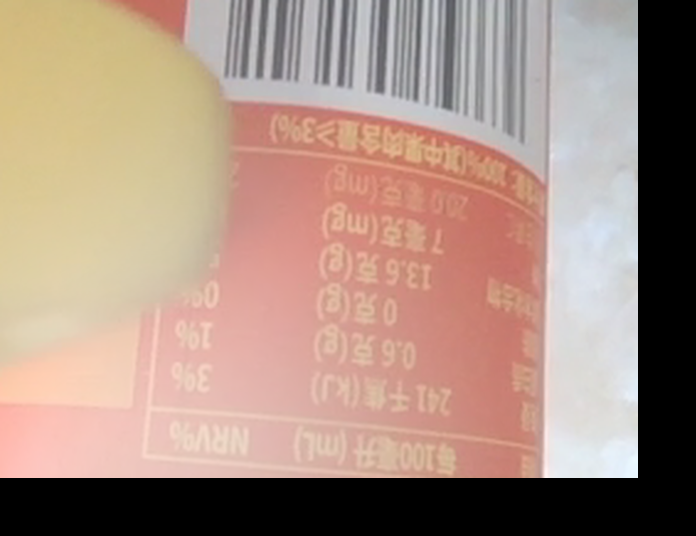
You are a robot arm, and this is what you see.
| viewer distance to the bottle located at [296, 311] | 74 mm |
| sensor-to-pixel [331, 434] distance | 73 mm |
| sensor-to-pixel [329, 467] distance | 72 mm |
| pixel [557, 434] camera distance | 357 mm |
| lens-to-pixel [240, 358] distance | 73 mm |
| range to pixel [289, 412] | 72 mm |
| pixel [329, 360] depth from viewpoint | 74 mm |
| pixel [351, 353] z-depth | 75 mm |
